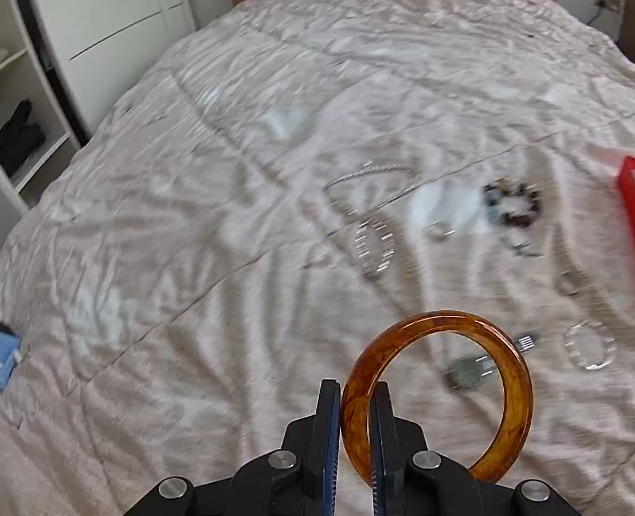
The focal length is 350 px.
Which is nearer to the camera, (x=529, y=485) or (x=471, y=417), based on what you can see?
(x=529, y=485)

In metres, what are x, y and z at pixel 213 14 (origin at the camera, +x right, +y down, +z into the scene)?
(-0.588, -1.326, 1.514)

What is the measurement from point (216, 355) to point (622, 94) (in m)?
0.85

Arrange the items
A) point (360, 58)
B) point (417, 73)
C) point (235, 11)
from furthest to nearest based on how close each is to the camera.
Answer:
point (235, 11) > point (360, 58) > point (417, 73)

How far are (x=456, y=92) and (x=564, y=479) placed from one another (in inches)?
19.24

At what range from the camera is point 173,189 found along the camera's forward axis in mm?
394

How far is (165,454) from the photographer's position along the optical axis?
0.20m

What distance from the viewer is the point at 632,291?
0.673ft

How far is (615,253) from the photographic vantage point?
0.23 m

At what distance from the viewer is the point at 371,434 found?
8.5cm

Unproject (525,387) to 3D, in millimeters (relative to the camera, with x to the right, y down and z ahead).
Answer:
(76, 46, 106)

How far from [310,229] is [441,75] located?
39.5 cm

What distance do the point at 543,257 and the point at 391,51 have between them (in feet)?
1.82

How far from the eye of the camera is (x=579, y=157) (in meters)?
0.32

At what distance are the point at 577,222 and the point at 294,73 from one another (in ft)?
1.68

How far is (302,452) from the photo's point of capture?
0.262 ft

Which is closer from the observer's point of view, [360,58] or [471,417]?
[471,417]

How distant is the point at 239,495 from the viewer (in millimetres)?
61

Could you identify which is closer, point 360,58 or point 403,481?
point 403,481

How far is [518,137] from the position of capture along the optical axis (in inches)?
13.93

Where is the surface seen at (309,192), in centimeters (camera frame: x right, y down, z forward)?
(-0.9, -6.3, 33.9)

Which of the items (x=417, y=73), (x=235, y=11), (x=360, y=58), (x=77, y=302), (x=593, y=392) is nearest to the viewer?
(x=593, y=392)

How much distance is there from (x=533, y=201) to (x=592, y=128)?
252mm
